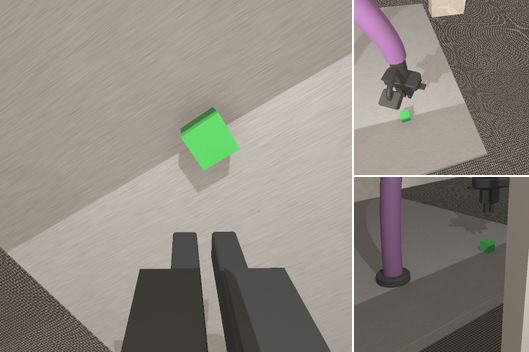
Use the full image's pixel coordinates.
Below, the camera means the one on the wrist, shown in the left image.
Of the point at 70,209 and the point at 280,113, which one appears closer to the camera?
the point at 280,113

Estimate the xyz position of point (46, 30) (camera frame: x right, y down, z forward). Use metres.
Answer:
(-0.099, -0.111, 0.192)

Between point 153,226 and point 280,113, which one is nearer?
point 280,113

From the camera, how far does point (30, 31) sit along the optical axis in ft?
0.63

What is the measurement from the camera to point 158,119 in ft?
0.71

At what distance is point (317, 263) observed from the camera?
27.4 centimetres

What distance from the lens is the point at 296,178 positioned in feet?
0.77

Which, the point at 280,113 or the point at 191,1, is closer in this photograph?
the point at 191,1

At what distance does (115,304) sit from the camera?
30.0 cm

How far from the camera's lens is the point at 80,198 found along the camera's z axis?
0.810 ft

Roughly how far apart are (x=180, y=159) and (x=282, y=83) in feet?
0.35

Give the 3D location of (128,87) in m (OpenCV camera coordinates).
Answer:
(-0.039, -0.074, 0.207)

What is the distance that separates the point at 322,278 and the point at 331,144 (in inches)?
6.23

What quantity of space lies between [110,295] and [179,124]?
0.707 ft

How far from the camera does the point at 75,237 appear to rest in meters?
0.26

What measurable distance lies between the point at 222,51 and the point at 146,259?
217mm

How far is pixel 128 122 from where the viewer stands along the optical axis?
0.22 metres
